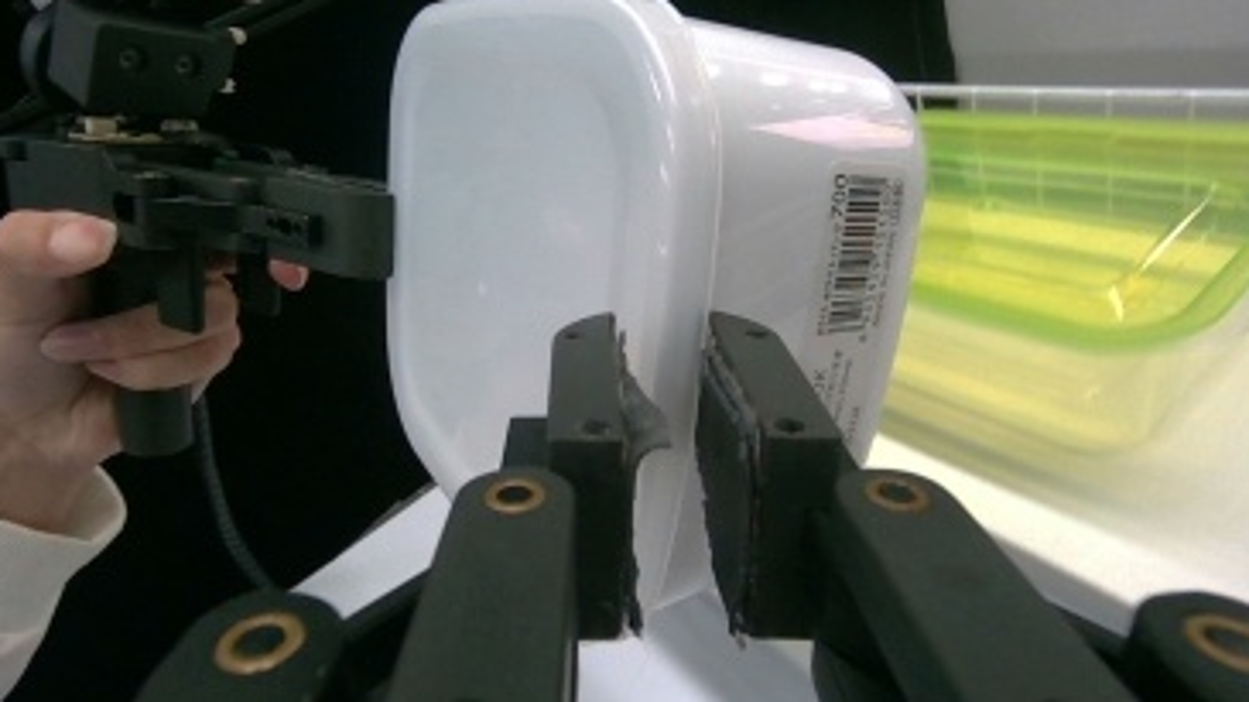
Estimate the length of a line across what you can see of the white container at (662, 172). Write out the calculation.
True span ≈ 12.6 cm
Opposite edges: (399, 247), (892, 345)
Apparent span = √((892 − 399)² + (345 − 247)²) = 503 px
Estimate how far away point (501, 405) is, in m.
0.175
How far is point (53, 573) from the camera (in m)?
0.291
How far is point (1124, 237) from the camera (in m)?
0.266
